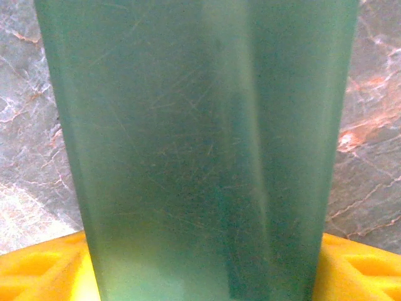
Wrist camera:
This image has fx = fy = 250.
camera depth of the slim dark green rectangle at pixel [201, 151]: 7 centimetres
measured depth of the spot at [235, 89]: 6 centimetres
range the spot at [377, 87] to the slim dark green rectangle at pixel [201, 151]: 6 centimetres
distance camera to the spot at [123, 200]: 7 centimetres
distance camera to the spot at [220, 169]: 7 centimetres
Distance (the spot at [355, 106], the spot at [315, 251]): 5 centimetres
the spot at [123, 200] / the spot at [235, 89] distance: 4 centimetres
